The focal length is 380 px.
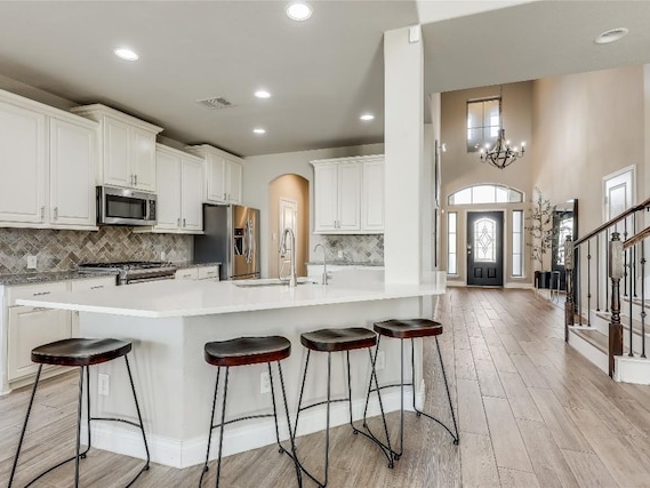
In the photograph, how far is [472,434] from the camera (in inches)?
91.9

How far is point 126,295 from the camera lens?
7.19 ft

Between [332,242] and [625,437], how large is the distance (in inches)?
175

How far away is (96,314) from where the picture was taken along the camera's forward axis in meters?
2.25

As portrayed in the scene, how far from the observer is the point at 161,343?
82.3 inches

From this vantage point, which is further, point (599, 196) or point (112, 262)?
point (599, 196)

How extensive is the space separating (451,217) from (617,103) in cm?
548

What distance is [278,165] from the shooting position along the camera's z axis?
647cm

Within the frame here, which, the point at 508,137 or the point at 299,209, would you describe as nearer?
the point at 299,209

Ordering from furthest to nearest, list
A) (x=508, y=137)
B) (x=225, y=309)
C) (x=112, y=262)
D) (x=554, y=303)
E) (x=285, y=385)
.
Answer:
(x=508, y=137), (x=554, y=303), (x=112, y=262), (x=285, y=385), (x=225, y=309)

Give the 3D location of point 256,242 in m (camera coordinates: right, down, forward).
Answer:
(-1.10, -0.02, 6.17)

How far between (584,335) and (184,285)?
4.04 meters

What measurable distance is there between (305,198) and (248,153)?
2177 mm

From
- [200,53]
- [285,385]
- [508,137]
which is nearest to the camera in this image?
[285,385]

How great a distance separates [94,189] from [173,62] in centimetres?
166

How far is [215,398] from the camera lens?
1.90 meters

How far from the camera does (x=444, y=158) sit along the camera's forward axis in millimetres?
10613

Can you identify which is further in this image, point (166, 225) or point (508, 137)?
point (508, 137)

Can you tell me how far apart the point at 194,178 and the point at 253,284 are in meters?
3.13

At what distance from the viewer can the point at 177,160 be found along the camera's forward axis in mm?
5182

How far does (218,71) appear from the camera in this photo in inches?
132

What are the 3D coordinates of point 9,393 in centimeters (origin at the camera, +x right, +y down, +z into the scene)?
(-246, 117, 300)

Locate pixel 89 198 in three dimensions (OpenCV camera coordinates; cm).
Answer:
(-239, -47, 392)
